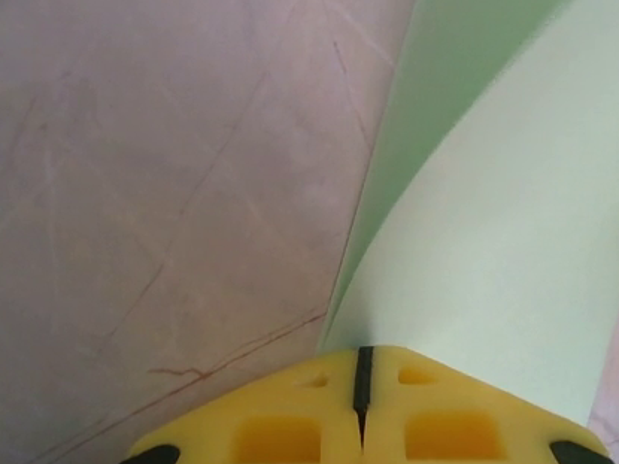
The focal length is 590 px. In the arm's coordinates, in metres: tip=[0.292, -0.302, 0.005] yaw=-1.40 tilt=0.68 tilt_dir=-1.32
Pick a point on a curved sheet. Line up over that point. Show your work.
Curved sheet: pixel (491, 270)
Spot straight below the gripper: (356, 375)
Offset right in the picture ≈ 0.030 m
Offset up in the picture ≈ 0.008 m
Picture right, in the arm's axes = (cos(yaw), sin(yaw)) = (cos(-1.40), sin(-1.40)) = (0.170, -0.985)
Picture up, in the arm's axes = (-sin(yaw), cos(yaw)) = (0.985, 0.170)
Move = offset right × picture right + offset up × picture up = 0.030 × (0.170, -0.985) + 0.008 × (0.985, 0.170) = (0.013, -0.028) m
Target = tip + move = (0.292, -0.302) + (0.013, -0.028) = (0.305, -0.330) m
Distance to move = √(0.013² + (-0.028)²) = 0.031 m
Already lined up (within 0.02 m)? 0.031 ≥ 0.02, so no
